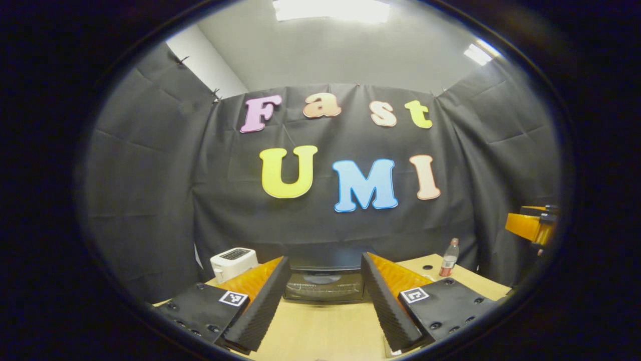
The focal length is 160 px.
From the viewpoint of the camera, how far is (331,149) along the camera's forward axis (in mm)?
949

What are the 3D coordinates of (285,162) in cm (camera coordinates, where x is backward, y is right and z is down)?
(-94.0, -21.0, -14.6)

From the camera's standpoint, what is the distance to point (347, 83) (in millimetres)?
1060

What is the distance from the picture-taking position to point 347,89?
1049mm

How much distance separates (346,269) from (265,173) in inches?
29.09

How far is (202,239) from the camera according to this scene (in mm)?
813

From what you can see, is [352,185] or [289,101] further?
[289,101]

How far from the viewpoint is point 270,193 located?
0.893 m

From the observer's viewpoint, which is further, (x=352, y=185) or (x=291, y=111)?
(x=291, y=111)

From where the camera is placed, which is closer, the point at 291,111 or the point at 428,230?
the point at 428,230

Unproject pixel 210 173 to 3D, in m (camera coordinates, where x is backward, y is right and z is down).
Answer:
(-0.907, -0.750, -0.081)

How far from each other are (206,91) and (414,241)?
212.1 cm

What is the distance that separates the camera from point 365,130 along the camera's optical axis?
97.0 centimetres

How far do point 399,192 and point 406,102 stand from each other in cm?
87.6

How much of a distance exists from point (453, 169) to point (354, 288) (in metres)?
1.121

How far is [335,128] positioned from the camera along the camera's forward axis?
97.8 centimetres

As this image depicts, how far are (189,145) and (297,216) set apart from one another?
94.2cm

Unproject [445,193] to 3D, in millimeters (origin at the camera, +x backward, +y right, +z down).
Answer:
(-846, 847, 70)

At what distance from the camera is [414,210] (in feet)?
2.758

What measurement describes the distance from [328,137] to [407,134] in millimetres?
572

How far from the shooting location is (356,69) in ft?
5.504
